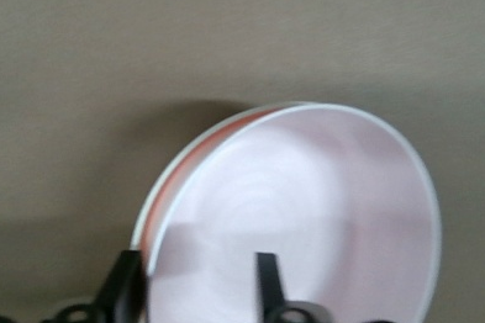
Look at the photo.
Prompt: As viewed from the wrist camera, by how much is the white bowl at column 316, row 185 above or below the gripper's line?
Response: You need 1.2 in up.

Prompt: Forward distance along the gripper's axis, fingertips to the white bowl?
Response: 1.6 in.

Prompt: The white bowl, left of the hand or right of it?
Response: For the white bowl, it's right.

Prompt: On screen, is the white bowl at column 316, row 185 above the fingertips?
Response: Yes.

